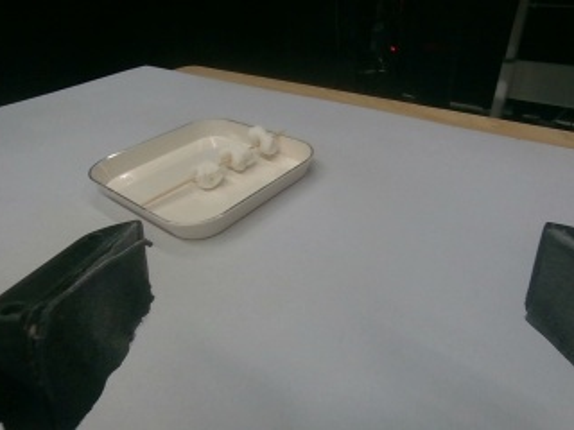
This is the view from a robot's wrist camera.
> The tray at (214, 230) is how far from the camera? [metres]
about 0.267 metres
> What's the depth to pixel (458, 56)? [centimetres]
about 157.5 centimetres
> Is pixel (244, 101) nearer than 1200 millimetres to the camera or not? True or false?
true
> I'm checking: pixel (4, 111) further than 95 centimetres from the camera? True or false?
false
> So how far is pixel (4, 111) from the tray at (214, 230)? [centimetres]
about 43.2 centimetres
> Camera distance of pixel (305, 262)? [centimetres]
about 24.6 centimetres
